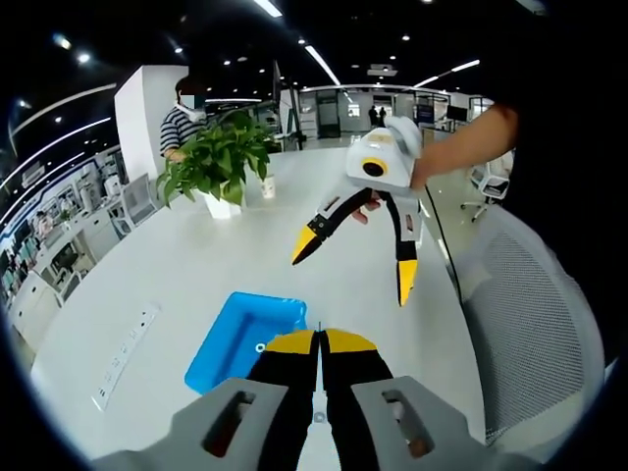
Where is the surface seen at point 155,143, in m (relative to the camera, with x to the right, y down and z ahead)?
(-2.288, -1.299, 2.034)

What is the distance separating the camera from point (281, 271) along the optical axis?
40.8 cm

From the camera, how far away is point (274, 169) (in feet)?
3.848

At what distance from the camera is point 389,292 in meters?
0.332

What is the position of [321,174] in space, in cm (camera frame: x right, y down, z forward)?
(1.8, -29.4, 96.0)

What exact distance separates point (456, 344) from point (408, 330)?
8.3cm

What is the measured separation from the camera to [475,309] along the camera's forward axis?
265 mm

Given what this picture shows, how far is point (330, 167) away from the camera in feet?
3.492

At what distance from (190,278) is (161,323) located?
136 mm

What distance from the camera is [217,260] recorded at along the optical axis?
1.501 ft

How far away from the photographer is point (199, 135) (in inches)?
20.62

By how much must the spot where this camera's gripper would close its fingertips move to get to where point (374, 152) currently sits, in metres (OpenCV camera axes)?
(0.052, -0.141, 0.072)

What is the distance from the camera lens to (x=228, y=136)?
52.7cm

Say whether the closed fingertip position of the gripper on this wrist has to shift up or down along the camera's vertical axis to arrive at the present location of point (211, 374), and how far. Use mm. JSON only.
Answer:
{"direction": "down", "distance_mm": 132}

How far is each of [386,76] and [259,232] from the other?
621.0 centimetres

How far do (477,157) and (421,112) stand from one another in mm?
6068

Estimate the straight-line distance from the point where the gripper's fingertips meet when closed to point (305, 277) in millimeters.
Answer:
275

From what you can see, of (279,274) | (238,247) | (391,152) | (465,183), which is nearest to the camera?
(391,152)

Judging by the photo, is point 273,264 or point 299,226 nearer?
point 273,264

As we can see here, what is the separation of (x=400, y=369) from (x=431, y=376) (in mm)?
45

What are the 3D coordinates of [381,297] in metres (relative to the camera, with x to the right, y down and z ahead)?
(0.107, 0.104, 0.325)

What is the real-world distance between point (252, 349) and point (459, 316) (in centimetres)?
32.8

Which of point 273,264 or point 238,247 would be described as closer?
point 273,264

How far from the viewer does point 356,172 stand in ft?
0.729

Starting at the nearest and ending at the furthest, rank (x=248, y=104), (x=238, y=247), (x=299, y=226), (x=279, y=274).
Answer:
(x=279, y=274)
(x=238, y=247)
(x=299, y=226)
(x=248, y=104)

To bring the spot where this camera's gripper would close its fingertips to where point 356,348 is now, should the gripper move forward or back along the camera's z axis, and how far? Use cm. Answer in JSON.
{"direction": "back", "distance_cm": 3.2}

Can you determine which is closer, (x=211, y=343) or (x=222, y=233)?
(x=211, y=343)
